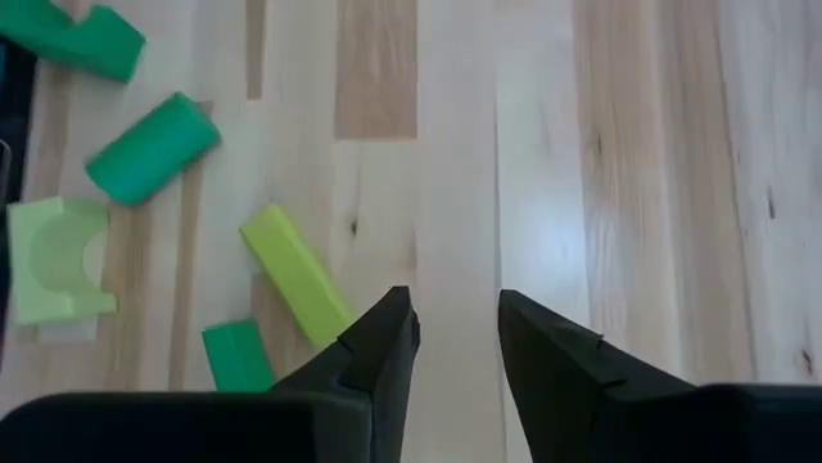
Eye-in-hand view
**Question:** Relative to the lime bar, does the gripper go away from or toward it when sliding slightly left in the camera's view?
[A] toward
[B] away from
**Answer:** [A]

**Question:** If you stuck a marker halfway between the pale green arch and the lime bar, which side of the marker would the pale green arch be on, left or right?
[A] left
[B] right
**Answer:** [A]

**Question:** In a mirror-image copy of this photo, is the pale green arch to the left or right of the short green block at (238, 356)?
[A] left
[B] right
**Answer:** [B]

